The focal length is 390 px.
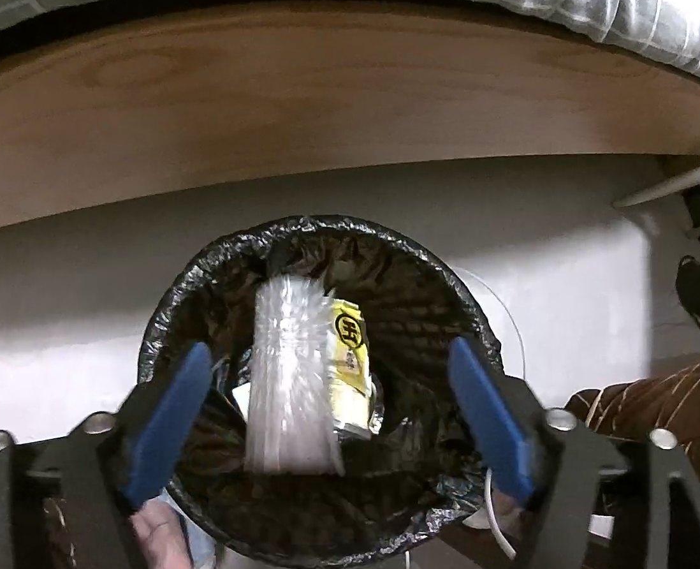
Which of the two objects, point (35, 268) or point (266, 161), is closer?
point (266, 161)

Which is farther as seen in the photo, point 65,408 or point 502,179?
point 502,179

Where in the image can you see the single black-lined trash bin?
[466,326]

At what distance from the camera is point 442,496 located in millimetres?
273

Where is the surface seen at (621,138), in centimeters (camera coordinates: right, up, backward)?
(33.3, 16.5, -36.7)

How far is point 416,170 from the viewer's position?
0.609m

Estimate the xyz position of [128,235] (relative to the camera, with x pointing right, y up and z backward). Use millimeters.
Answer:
(-315, 65, -493)

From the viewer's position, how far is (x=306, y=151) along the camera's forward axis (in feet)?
0.908

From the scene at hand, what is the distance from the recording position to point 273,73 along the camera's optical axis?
186mm

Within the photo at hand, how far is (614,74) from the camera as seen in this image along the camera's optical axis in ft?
0.758

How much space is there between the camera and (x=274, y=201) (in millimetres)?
548

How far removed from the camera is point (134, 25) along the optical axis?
126 mm

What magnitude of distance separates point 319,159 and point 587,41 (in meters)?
0.223

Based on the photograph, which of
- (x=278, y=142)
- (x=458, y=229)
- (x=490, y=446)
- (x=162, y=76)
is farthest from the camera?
(x=458, y=229)

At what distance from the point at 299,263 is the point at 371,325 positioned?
139 mm

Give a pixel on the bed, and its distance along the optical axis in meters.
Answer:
[268, 110], 0.217 meters

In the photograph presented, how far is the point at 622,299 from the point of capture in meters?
0.671

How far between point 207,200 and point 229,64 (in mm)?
384

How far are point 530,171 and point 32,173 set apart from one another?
744mm
